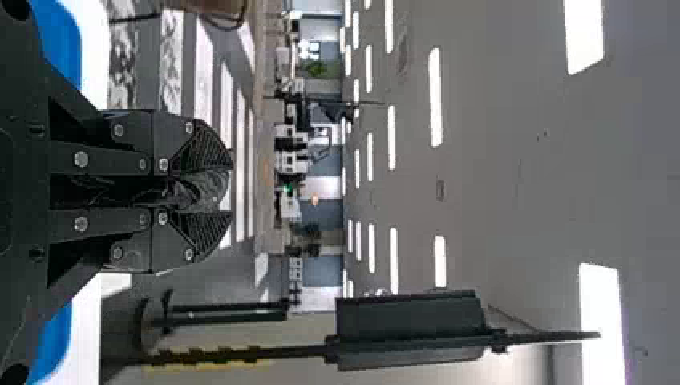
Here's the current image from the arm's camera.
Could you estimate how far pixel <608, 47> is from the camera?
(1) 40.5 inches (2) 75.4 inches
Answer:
(2)
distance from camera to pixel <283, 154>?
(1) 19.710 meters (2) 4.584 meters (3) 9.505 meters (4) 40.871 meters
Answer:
(3)
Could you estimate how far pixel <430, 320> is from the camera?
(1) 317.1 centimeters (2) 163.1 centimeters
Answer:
(2)
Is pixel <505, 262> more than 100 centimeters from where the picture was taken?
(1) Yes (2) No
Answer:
(1)
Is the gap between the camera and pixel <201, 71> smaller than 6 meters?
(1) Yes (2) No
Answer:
(1)
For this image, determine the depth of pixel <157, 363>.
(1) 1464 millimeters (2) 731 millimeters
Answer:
(1)
